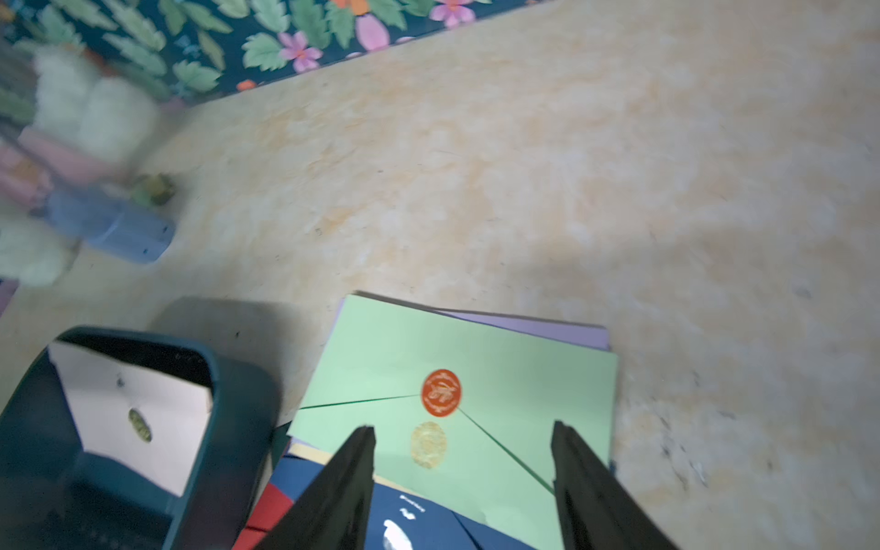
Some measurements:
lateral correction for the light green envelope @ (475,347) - Right.
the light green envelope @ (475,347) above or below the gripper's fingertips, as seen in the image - Above.
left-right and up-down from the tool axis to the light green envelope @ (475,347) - 1.7 centimetres right / 6.5 centimetres down.
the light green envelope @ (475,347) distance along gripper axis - 12.0 centimetres.
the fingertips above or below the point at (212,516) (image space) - Above.
